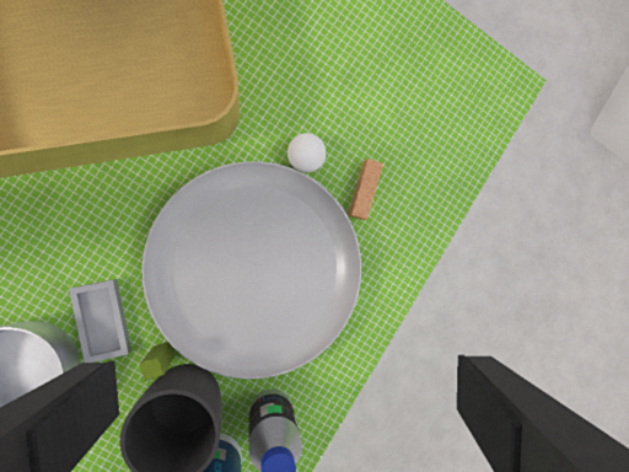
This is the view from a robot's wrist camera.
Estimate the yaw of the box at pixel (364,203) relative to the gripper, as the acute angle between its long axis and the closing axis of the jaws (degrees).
72°

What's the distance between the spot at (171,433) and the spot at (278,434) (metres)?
0.14 m

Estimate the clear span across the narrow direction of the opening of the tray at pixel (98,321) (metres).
0.03 m

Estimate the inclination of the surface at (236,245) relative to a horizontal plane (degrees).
0°

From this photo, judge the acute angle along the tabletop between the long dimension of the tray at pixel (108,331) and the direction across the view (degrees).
79°

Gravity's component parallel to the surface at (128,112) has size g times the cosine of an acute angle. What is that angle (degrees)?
90°

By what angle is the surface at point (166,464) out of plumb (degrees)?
1°

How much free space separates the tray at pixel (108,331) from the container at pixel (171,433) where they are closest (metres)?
0.04 m

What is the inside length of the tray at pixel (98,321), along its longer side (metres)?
0.07 m

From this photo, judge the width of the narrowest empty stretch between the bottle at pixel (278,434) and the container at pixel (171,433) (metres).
0.03 m

